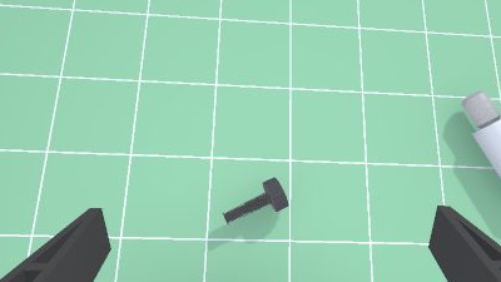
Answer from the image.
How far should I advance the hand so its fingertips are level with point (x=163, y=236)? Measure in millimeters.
23 millimeters

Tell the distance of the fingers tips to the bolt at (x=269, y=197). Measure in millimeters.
29 millimeters

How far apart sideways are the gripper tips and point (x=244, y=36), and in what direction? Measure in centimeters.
1.0 centimeters to the left

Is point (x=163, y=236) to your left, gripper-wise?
yes

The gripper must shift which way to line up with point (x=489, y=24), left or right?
right

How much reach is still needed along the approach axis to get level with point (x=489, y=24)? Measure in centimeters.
9.3 centimeters

